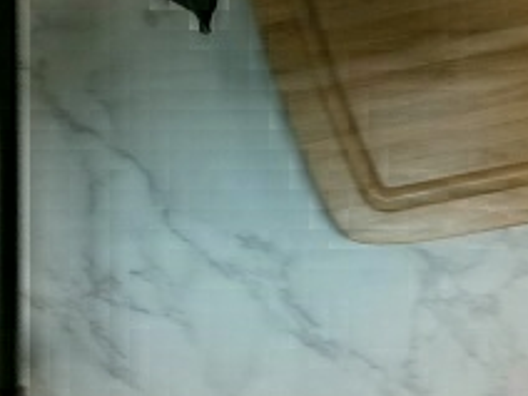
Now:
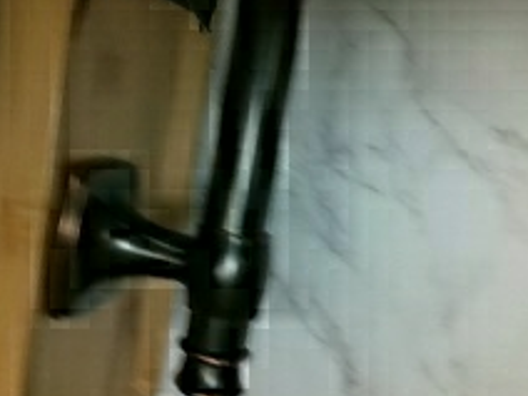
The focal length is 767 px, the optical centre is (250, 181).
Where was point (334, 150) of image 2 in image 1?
[100, 281]
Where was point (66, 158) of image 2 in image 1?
out of view
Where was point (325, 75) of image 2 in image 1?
[77, 213]
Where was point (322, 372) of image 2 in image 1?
out of view
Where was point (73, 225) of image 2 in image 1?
out of view
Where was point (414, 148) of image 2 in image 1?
[170, 265]
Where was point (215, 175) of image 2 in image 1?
out of view
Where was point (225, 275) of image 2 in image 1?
out of view
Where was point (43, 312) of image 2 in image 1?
out of view
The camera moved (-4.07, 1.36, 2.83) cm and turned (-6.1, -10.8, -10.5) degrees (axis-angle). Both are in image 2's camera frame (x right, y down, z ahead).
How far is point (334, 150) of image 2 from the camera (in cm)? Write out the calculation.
In image 1: (100, 281)
Lens distortion: small
Corrected for the turn = (100, 281) rotated by (6.1, 10.8, 10.5) degrees = (238, 183)
Disparity in x = 238 - 334 = -96 px
Pixels from centre = 238 - 250 = -12 px
Depth = (focal length * move right - pixels from centre * move ahead) / disparity = (767 * (-4.07) - (-12) * 2.83) / (-96) = (-3121.69 - (-33.96)) / (-96) = -3087.73 / (-96) = 32.2 cm
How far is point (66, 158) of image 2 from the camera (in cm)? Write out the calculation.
In image 1: out of view, so can't triangulate
Depth by eye: about 22.4 cm
